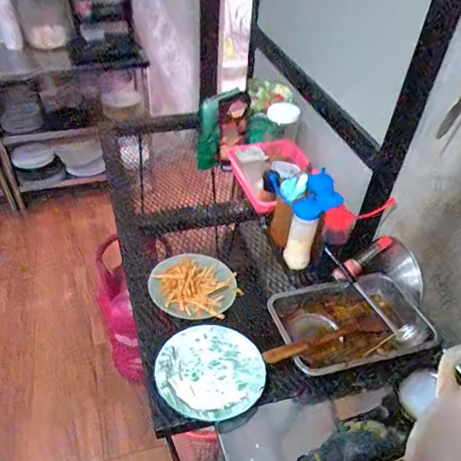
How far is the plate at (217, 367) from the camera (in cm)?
84.8
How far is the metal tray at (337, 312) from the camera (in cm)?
92.6
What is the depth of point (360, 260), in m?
1.012
